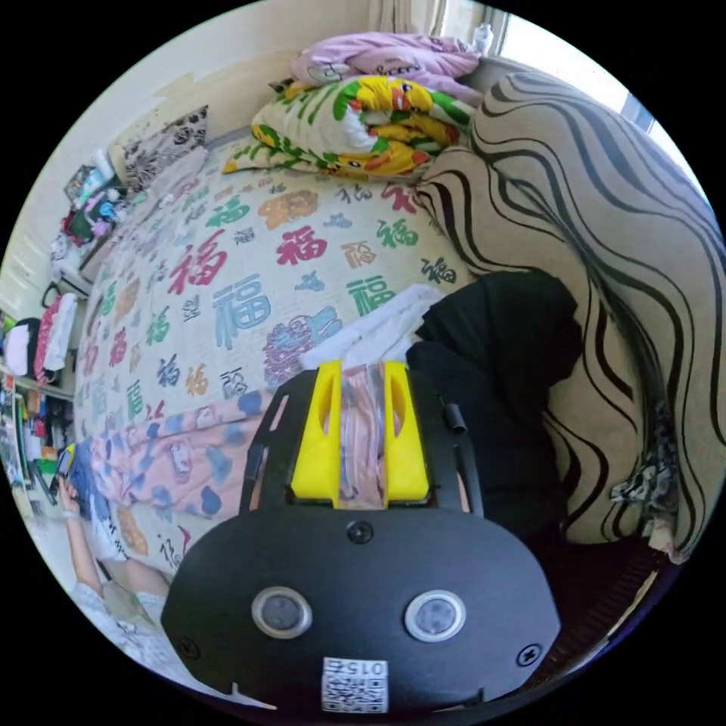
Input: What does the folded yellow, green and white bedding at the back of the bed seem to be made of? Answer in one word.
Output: Fabric
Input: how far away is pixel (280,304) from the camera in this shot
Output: Approximately 0.338 m
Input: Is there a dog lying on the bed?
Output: No, there is no dog.
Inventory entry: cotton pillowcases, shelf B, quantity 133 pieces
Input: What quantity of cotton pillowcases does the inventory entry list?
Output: The entry lists 133 pieces.
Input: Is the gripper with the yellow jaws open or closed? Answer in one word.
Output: Closed
